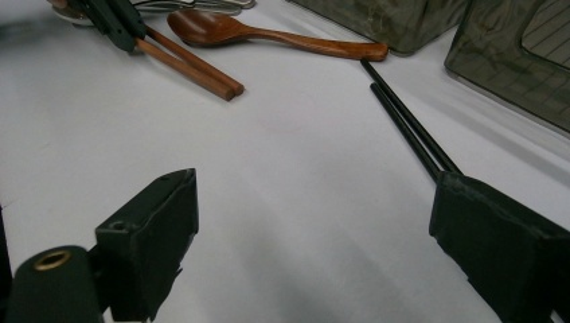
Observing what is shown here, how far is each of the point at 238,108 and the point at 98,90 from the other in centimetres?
12.0

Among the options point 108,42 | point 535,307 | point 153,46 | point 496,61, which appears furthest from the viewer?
point 108,42

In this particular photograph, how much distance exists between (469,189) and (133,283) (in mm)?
84

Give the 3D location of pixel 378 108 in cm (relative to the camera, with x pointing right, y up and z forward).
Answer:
(5.8, 3.3, 18.2)

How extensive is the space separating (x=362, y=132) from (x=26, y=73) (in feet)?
0.952

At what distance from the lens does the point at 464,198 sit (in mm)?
77

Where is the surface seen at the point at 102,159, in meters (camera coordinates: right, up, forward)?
(-0.114, 0.001, 0.182)

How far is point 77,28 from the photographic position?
0.295 m

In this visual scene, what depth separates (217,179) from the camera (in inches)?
6.42

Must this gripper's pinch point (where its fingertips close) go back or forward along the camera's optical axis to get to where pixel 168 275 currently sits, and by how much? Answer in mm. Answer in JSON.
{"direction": "back", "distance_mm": 40}

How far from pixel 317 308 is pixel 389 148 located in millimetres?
92

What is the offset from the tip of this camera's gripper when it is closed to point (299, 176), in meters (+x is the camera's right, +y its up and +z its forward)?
(-0.001, -0.002, 0.046)

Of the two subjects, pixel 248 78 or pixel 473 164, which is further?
pixel 248 78

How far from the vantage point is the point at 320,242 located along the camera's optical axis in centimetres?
13.5

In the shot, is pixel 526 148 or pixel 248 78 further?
pixel 248 78

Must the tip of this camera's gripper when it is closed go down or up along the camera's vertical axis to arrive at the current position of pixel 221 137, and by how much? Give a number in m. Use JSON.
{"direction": "up", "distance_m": 0.021}

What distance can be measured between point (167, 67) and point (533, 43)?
237 millimetres

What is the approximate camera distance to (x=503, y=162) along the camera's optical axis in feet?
0.493

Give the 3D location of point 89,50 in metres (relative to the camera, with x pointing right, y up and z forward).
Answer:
(-0.180, 0.102, 0.267)

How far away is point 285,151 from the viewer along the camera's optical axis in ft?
0.556

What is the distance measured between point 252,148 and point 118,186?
80 millimetres

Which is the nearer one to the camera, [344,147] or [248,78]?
[344,147]

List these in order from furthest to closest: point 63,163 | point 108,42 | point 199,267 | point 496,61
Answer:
point 108,42 > point 63,163 > point 496,61 > point 199,267

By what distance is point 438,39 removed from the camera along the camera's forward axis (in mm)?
217

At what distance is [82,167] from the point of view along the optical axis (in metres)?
0.180

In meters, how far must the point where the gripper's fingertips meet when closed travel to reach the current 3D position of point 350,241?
0.043

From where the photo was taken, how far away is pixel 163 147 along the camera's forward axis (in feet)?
0.598
